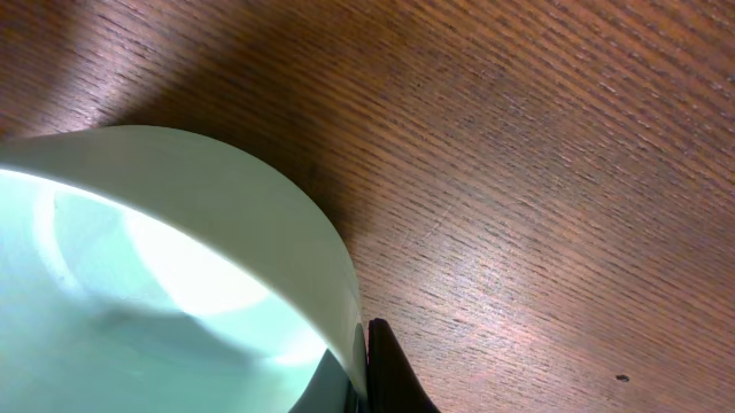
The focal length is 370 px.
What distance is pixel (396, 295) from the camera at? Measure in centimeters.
The camera is separated from pixel (396, 295) by 11.9 cm.
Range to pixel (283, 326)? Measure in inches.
Pixel (283, 326) has a depth from the camera of 5.0 in.
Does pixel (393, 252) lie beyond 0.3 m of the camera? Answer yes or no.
no
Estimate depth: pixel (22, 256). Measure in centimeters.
The depth of pixel (22, 256) is 10.3 cm.
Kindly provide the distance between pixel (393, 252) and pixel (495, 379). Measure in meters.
Going straight from pixel (393, 252) to pixel (495, 379) covers 0.071 m.
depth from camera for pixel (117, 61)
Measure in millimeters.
Pixel (117, 61) sits 85 mm from the camera.
